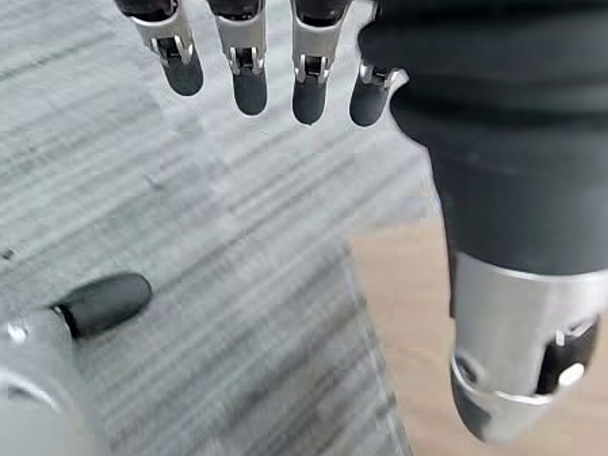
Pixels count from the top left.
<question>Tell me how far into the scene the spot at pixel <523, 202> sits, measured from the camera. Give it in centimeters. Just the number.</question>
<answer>6.1</answer>
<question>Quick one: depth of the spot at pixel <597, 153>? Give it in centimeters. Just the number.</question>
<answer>5.4</answer>
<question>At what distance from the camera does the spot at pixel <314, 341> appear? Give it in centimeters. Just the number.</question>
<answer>65.9</answer>
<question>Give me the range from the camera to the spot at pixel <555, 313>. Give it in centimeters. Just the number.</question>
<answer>7.1</answer>
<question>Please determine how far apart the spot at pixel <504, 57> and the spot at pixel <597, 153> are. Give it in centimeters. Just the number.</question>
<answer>1.7</answer>
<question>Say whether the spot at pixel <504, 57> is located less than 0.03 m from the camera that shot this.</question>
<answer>no</answer>
